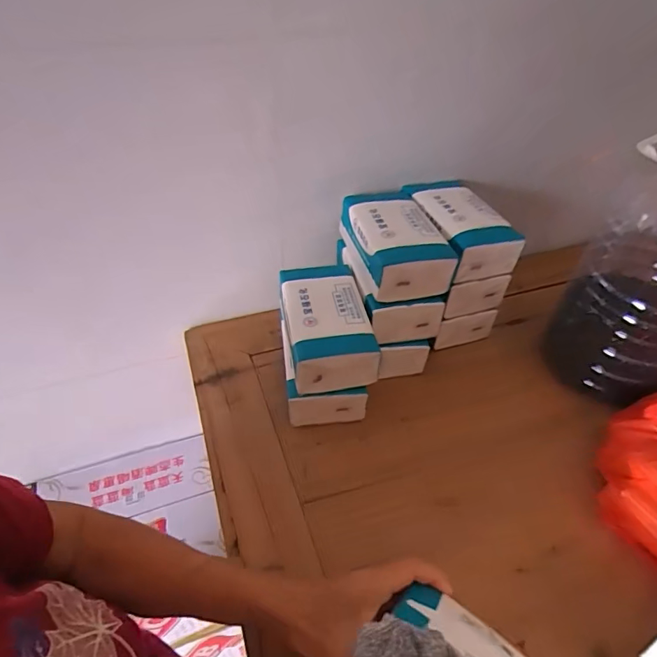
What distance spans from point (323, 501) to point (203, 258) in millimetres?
343

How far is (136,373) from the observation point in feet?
2.306

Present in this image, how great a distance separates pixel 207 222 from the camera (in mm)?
574

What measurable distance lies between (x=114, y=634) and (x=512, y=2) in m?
0.645

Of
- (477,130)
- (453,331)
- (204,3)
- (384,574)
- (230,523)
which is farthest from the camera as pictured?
(477,130)

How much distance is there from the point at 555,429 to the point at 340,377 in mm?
266

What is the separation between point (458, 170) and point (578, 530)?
0.581 meters

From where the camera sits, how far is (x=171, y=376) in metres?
0.717

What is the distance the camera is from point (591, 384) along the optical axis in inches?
23.35

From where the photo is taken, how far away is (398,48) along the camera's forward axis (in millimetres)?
488

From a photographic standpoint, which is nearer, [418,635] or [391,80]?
[418,635]

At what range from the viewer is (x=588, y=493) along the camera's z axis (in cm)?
49.5

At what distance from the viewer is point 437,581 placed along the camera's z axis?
14.80 inches

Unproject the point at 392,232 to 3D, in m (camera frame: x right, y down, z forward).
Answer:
(0.073, -0.110, 0.534)

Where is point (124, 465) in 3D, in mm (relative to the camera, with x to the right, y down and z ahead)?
(-349, 235, 797)

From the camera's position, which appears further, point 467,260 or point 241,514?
point 467,260

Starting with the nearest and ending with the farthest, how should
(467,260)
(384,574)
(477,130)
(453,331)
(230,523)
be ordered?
(384,574) → (230,523) → (467,260) → (453,331) → (477,130)

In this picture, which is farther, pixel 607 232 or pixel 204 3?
pixel 607 232

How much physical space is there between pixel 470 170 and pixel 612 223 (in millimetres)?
282

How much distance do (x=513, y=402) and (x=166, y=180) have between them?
1.573 ft

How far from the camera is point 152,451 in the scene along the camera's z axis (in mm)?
802

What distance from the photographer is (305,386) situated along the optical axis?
499 millimetres

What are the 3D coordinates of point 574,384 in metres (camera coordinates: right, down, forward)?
(0.317, 0.072, 0.601)
